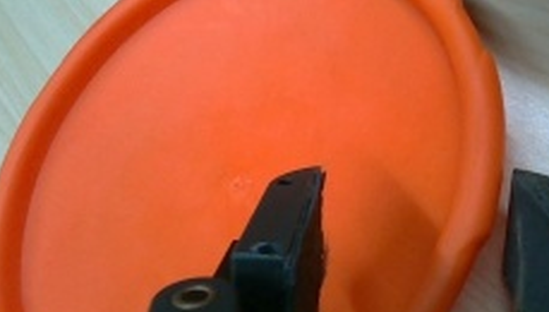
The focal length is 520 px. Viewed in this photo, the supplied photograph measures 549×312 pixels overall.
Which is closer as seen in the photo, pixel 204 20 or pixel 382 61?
pixel 382 61

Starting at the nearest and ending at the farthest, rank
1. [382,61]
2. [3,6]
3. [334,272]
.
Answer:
[334,272] → [382,61] → [3,6]

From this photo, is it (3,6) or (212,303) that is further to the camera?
(3,6)

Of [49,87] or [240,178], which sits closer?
[240,178]

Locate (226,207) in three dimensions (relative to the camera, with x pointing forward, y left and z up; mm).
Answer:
(142, 12, -14)

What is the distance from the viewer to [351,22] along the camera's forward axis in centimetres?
14.1

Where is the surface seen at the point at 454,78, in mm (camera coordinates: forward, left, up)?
(113, -41, 18)

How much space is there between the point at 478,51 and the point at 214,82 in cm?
8.3

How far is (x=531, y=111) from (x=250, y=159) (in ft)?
0.25

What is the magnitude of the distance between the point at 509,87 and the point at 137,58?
117 millimetres

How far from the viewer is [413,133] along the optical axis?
12.1 cm

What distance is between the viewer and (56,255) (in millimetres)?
162

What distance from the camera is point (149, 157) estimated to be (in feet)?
0.54

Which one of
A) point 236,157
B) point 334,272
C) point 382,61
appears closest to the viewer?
point 334,272

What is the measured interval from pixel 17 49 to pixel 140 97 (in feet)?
0.36

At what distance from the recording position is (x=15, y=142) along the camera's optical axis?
0.18 meters

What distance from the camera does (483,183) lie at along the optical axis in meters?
0.08

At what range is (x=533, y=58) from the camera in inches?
4.77

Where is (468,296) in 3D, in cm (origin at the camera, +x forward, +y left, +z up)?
(10.5, -4.2, -3.0)

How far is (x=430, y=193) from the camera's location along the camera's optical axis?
0.11 m

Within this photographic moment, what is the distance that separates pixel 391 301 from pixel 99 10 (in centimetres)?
18.8

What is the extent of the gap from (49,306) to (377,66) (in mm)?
112

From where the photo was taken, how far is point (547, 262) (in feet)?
0.23
